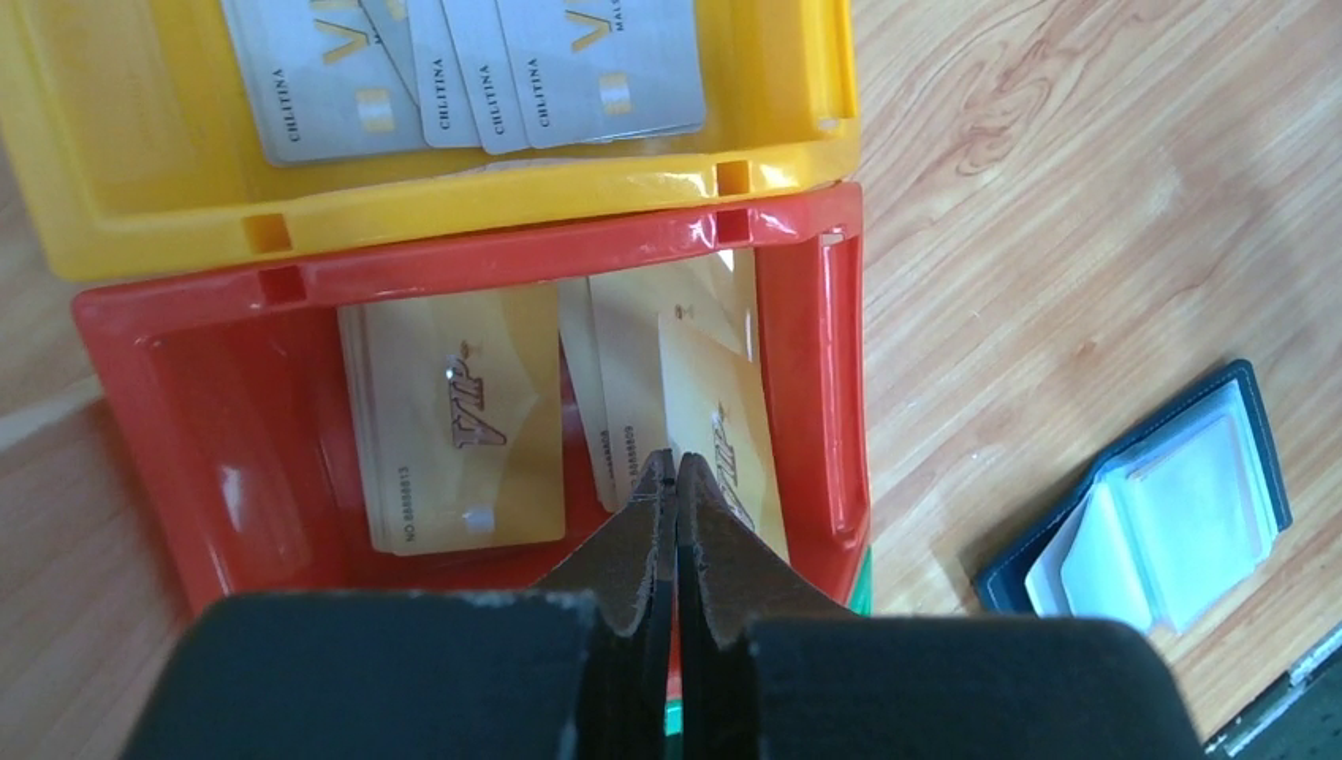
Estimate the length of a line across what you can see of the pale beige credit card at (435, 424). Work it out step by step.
Actual size ≈ 6.0 cm
Edges: (356, 433), (560, 411)
Size in pixels = √((560 - 356)² + (433 - 411)²) = 205 px
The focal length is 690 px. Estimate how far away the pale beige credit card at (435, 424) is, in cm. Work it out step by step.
Depth = focal length · actual size / size in pixels = 690 · 6.0 / 205 = 20.2 cm
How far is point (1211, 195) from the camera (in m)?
0.27
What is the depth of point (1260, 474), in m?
0.31
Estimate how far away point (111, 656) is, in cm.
12.7
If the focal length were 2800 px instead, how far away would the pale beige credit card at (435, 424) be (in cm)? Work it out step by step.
Depth = focal length · actual size / size in pixels = 2800 · 6.0 / 205 = 82.0 cm
